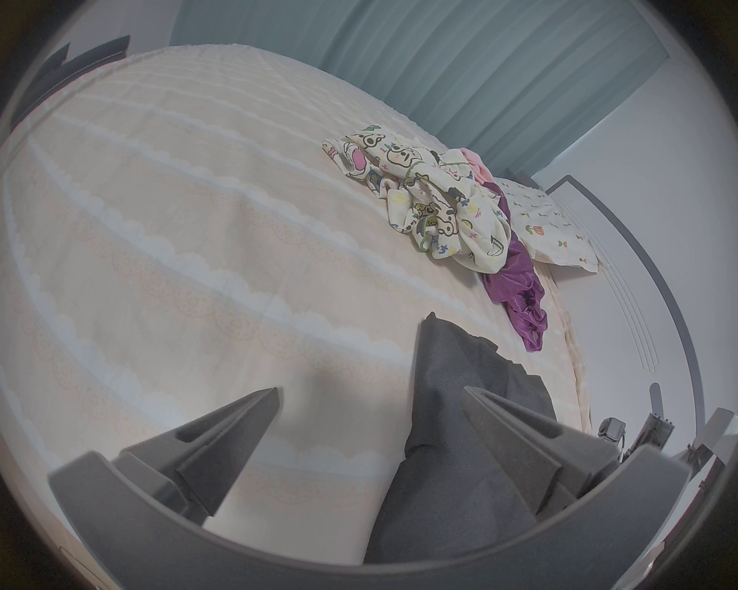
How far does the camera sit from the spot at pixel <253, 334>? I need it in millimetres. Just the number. 103
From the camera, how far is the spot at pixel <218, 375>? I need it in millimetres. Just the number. 84
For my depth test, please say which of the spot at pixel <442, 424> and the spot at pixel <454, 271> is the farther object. spot at pixel <454, 271>
